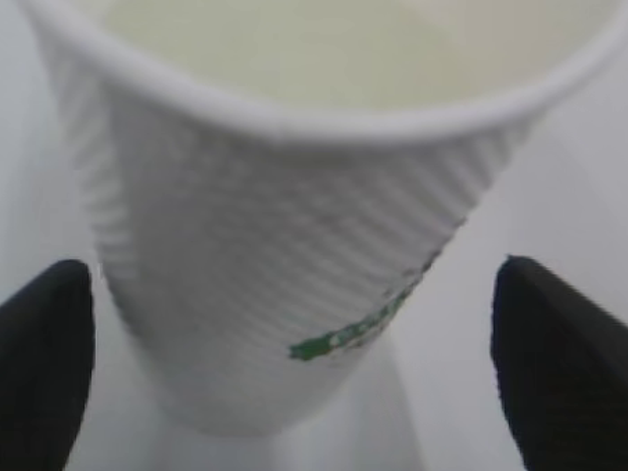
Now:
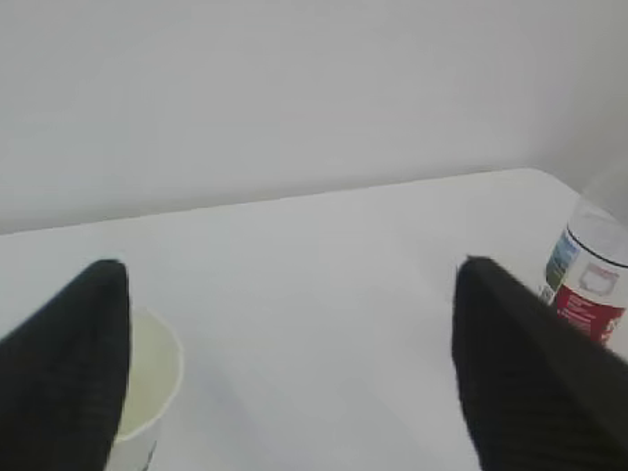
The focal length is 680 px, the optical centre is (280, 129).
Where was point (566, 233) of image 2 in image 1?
out of view
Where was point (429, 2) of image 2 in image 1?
out of view
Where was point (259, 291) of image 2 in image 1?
out of view
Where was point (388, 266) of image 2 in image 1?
out of view
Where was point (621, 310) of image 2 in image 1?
out of view
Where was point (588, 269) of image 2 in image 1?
out of view
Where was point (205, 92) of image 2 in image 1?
out of view
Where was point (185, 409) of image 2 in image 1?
[508, 159]
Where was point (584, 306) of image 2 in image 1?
out of view
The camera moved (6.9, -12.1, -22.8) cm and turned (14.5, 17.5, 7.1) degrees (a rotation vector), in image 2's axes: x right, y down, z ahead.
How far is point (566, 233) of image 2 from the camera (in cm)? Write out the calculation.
Match in image 1: out of view, so can't triangulate
Depth by eye ~ 49.6 cm
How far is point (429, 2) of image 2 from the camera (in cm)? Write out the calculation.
Match in image 1: out of view, so can't triangulate
Depth by eye ~ 64.8 cm
